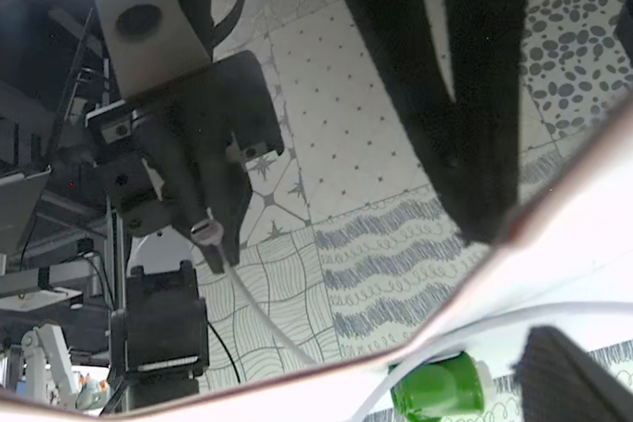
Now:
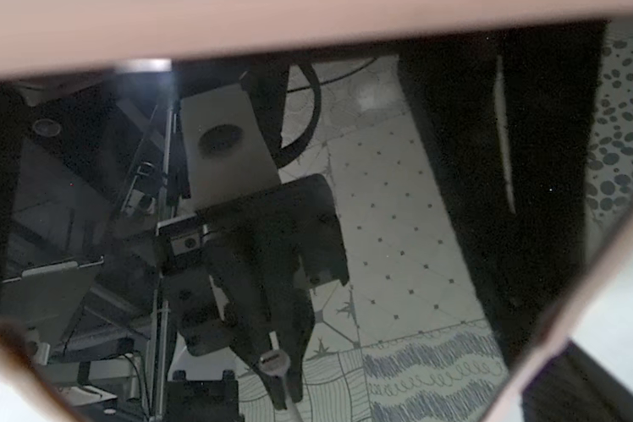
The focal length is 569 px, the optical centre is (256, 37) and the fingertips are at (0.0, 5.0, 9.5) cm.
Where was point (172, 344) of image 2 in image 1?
[128, 241]
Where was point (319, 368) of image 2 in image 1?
[273, 248]
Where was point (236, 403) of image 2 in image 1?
[196, 288]
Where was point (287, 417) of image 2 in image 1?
[238, 289]
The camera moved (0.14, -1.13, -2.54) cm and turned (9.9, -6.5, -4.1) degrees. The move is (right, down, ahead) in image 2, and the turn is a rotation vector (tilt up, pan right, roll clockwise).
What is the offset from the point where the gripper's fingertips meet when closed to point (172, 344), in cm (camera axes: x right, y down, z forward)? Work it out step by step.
In image 1: (128, 241)
Lens distortion: small
Corrected for the turn = (128, 241) rotated by (-9.9, 6.5, 4.1) degrees = (168, 346)
Disparity in x = 168 - 172 = -4 px, too small to triangulate
Depth by eye: about 8.7 cm
Right of the camera: about -1.3 cm
Down from the camera: about 4.4 cm
From the fingertips = (right, down, depth) - fingertips = (-1.3, 4.4, 8.7) - (0.0, 5.0, 9.5) = (-1.3, -0.6, -0.8) cm
Would closing now pinch that exact spot? maybe
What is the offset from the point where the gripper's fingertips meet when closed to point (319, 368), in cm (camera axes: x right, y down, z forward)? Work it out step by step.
In image 1: (273, 248)
Lens distortion: small
Corrected for the turn = (273, 248) rotated by (-9.9, 6.5, 4.1) degrees = (322, 375)
Disparity in y = 375 - 368 = 7 px, too small to triangulate
Depth by eye: about 9.6 cm
Right of the camera: about 1.1 cm
Down from the camera: about 5.2 cm
From the fingertips = (right, down, depth) - fingertips = (1.1, 5.2, 9.6) - (0.0, 5.0, 9.5) = (1.1, 0.2, 0.1) cm
Would closing now pinch that exact spot? yes
